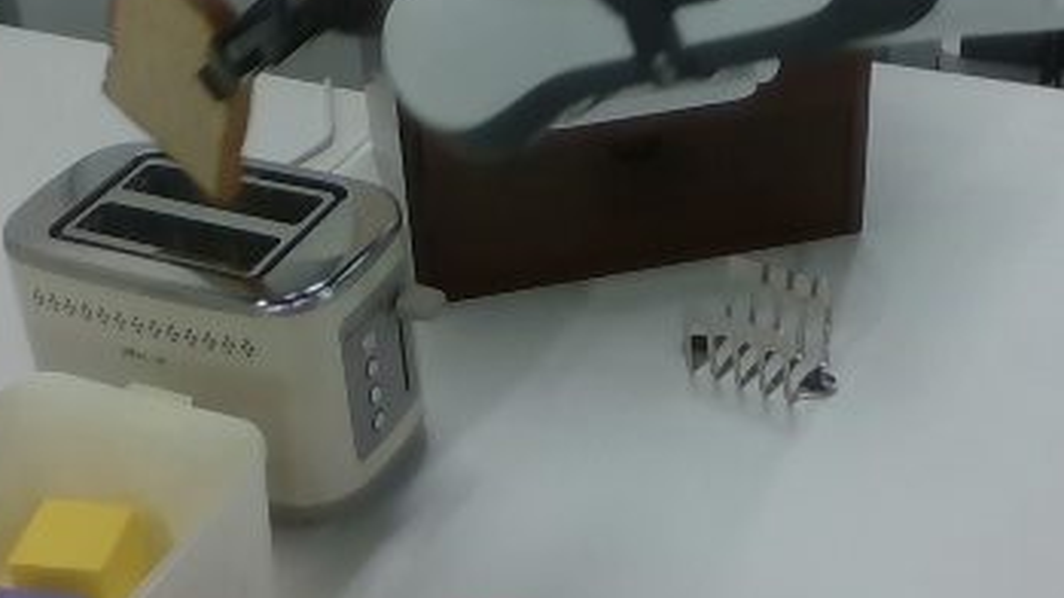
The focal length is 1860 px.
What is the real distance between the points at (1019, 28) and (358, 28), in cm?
37.6
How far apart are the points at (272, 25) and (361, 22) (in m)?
0.050
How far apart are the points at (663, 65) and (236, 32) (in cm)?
32.3
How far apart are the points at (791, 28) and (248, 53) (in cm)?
36.2
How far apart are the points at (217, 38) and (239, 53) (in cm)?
1.4
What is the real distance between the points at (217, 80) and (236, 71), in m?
0.080
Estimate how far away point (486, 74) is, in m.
0.771
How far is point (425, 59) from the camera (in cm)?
78.3
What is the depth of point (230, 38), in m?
0.972
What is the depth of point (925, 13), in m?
0.685
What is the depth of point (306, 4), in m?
0.960
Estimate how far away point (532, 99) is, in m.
0.772
